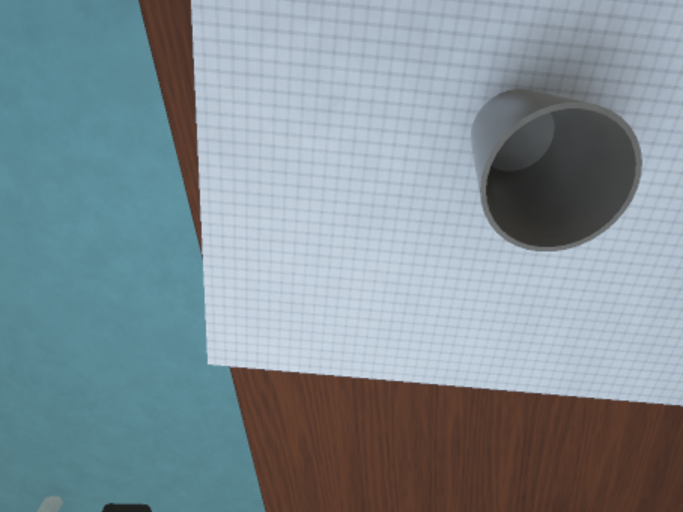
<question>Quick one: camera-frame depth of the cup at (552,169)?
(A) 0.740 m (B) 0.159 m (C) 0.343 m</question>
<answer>C</answer>
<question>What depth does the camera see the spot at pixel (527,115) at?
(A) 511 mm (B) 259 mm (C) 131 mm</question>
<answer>B</answer>
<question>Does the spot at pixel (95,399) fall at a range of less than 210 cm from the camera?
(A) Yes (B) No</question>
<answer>A</answer>
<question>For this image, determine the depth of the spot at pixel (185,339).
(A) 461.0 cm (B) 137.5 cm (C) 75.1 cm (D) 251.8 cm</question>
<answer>B</answer>
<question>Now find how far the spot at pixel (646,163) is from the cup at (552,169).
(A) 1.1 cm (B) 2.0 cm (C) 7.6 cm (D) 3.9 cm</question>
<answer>C</answer>
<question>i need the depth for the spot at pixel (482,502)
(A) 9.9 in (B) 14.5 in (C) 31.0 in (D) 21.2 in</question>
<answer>D</answer>
